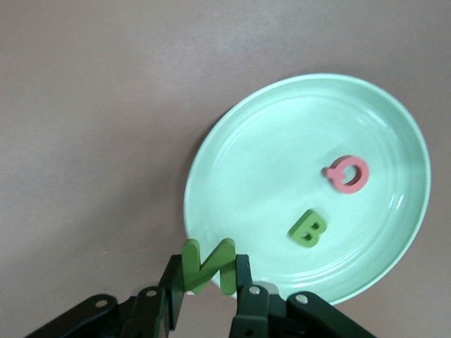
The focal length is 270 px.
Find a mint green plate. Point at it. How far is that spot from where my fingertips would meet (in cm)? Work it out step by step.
Where the fingertips would meet: pixel (209, 269), depth ≈ 16.4 cm
Mint green plate: pixel (268, 163), depth ≈ 22.4 cm
Ahead = object depth − fingertip depth = 22.4 − 16.4 = 6.0 cm
Right of the fingertips ≈ 4.5 cm
Down from the fingertips ≈ -6.6 cm
Distance = √(ahead² + right² + down²) = √(6.0² + 4.5² + (-6.6)²) = 10.0 cm
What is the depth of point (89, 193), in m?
0.221
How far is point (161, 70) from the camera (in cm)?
20.2
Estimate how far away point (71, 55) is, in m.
0.194
